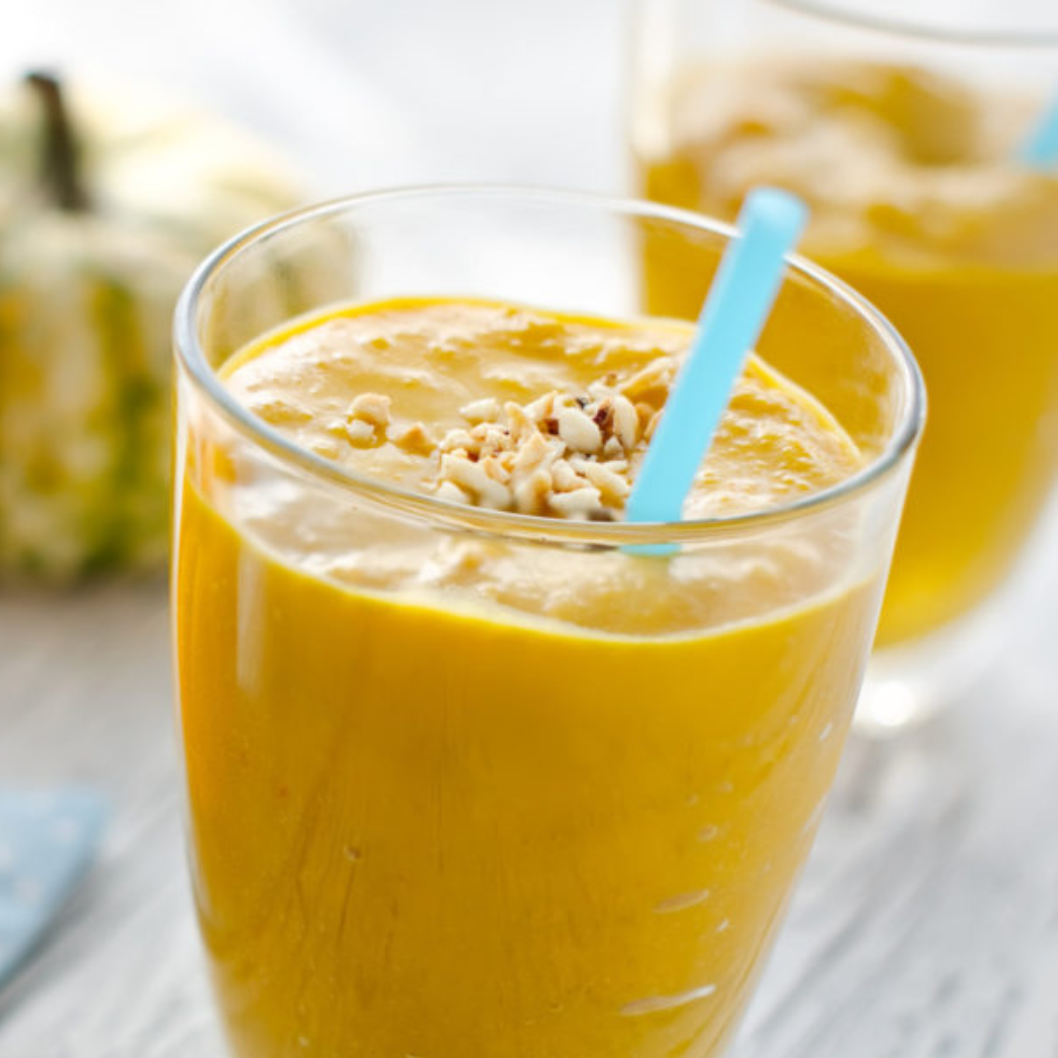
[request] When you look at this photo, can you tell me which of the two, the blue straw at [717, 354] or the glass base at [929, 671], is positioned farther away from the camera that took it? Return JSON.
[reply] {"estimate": "glass base"}
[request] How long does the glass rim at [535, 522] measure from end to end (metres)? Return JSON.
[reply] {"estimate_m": 0.082}
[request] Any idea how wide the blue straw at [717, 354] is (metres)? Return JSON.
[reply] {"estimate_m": 0.006}
